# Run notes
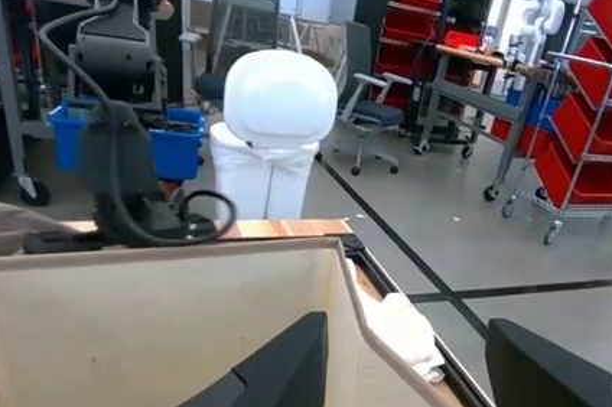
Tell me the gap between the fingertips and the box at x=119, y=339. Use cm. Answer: 32.3
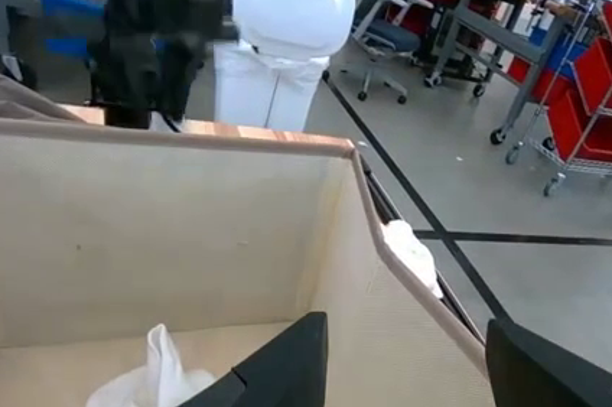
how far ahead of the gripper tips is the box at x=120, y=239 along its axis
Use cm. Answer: 22.0
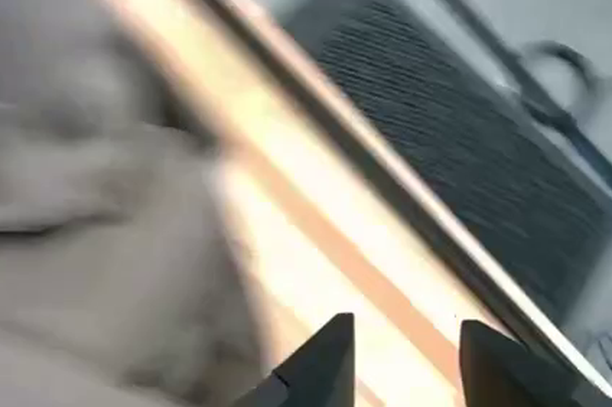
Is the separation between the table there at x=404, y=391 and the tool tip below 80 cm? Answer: Yes
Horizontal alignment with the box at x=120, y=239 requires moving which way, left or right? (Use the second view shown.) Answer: left
